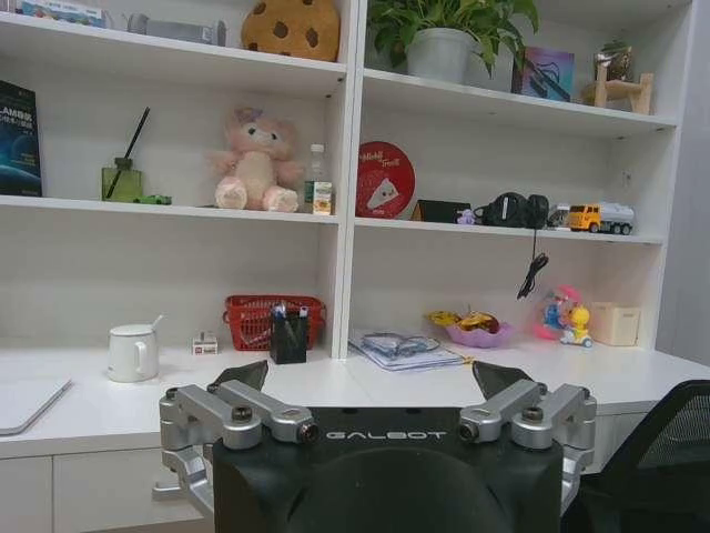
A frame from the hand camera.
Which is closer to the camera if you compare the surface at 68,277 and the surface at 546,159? surface at 68,277
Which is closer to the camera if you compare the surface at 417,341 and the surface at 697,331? surface at 417,341
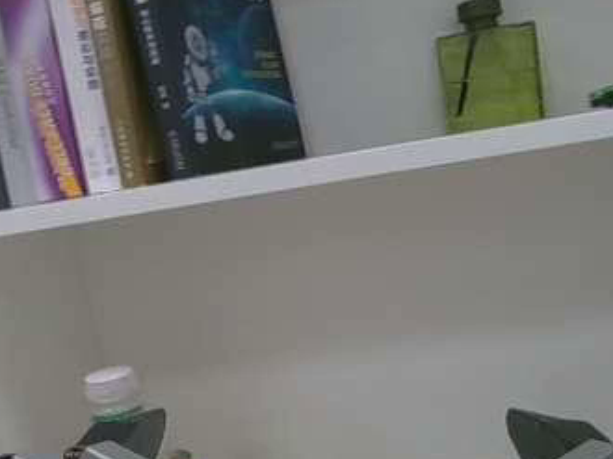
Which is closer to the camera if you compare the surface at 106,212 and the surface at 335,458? surface at 106,212
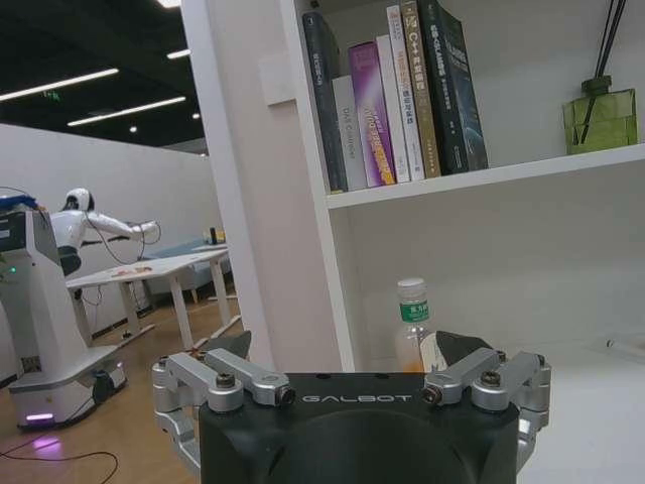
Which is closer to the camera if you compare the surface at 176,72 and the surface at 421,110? surface at 421,110
